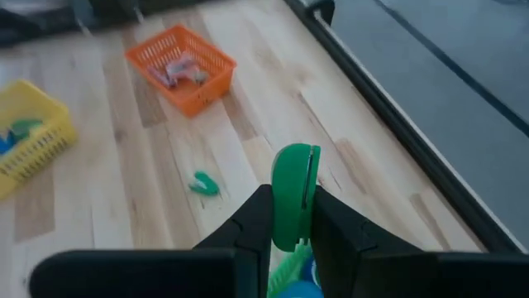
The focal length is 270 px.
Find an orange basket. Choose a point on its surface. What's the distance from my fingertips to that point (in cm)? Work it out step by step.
Where the fingertips would meet: at (290, 195), depth ≈ 10.9 cm
Orange basket: at (192, 96), depth ≈ 38.9 cm
Ahead = object depth − fingertip depth = 38.9 − 10.9 = 28.0 cm
Right of the fingertips ≈ -11.6 cm
Down from the fingertips ≈ -9.6 cm
Distance = √(ahead² + right² + down²) = √(28.0² + (-11.6)² + (-9.6)²) = 31.8 cm
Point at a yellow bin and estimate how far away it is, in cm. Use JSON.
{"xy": [26, 103], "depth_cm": 40.5}
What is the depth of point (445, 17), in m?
2.04
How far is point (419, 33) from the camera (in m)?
1.93
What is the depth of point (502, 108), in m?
1.57
